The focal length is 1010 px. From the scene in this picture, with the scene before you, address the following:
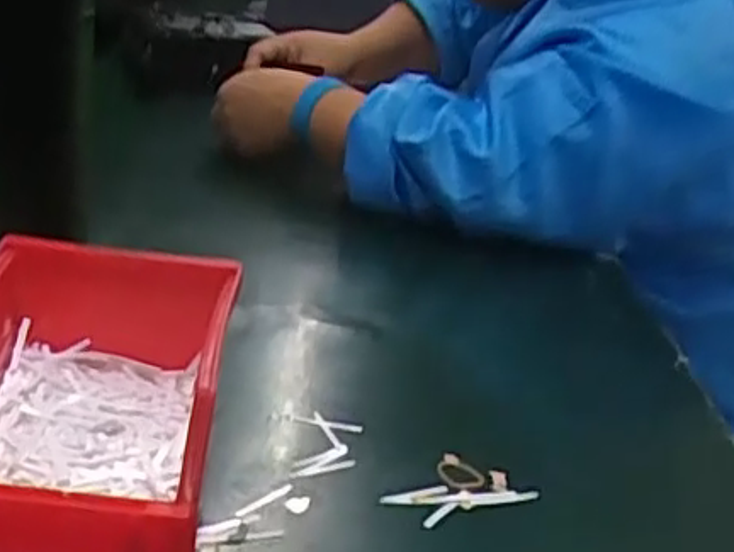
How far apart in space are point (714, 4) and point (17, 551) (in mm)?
596

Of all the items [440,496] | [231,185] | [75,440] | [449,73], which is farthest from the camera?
[449,73]

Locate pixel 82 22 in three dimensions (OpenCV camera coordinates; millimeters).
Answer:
(-156, -139, 546)

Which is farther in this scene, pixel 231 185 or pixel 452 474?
pixel 231 185

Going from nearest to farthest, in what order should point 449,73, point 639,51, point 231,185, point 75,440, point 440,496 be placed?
point 75,440, point 440,496, point 639,51, point 231,185, point 449,73

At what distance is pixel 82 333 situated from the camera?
0.45 m

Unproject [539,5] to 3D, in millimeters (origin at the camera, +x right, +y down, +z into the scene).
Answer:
(127, -199, 754)

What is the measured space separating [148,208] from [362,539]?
39.6 centimetres

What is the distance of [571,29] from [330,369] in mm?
355

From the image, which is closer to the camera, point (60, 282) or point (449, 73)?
point (60, 282)

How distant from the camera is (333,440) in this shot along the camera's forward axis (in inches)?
17.85

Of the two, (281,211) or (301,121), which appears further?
(301,121)

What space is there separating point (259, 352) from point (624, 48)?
0.35 metres

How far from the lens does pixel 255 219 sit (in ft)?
2.46

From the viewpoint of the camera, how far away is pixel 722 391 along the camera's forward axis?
85.5 centimetres

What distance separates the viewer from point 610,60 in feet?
2.32

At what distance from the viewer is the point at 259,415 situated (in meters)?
0.47

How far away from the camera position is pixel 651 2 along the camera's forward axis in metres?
0.73

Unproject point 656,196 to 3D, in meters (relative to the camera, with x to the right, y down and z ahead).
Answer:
(0.201, -0.055, 0.713)

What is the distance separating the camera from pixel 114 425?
15.60 inches

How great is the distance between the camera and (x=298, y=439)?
17.79 inches

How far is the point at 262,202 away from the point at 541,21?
0.812 feet

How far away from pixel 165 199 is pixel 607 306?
326 millimetres
